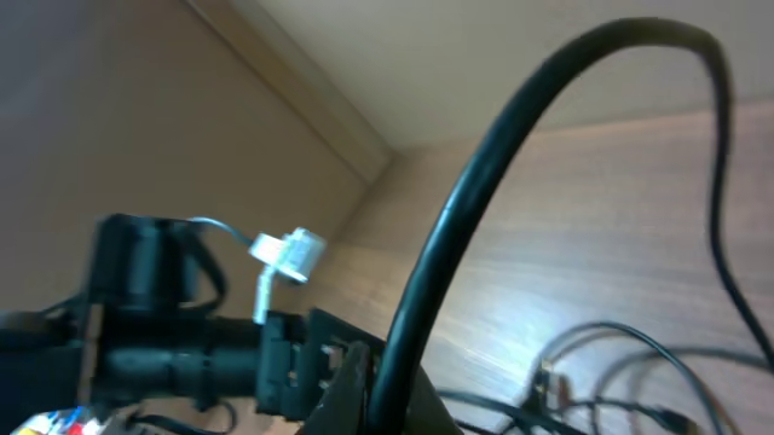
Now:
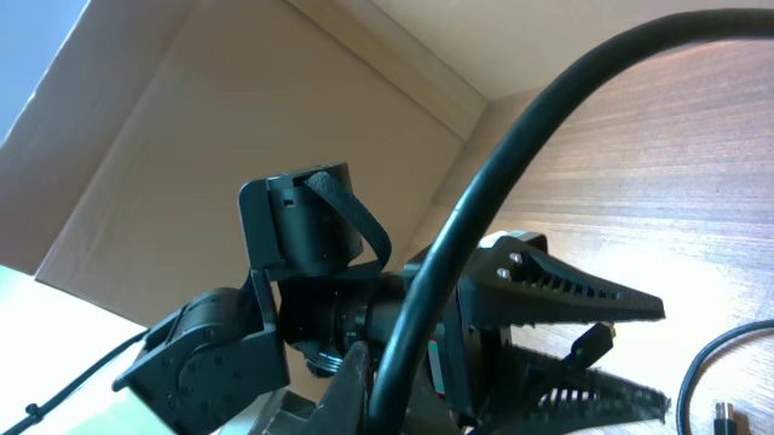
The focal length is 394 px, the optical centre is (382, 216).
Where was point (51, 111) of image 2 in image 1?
out of view
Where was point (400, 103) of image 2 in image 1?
[312, 139]
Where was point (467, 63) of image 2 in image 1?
[377, 112]
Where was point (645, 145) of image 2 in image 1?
[517, 202]
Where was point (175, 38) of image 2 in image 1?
[75, 33]
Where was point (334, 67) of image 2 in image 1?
[249, 94]
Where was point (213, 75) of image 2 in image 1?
[114, 80]
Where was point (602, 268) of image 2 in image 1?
[478, 304]
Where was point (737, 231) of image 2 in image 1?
[577, 275]
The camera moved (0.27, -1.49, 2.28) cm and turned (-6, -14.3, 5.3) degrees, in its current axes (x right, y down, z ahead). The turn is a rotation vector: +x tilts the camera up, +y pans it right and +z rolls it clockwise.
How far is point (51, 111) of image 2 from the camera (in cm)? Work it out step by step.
Same point in image 1: out of view, so can't triangulate
Depth by eye ≈ 66.0 cm
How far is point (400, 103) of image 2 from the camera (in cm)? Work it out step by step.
Same point in image 1: (312, 139)
Lens distortion: small
Without the rotation = (312, 139) rotated by (6, 14.3, -5.3) degrees = (402, 99)
Disparity in y = 99 - 103 = -4 px, too small to triangulate
Depth by eye ≈ 83.8 cm
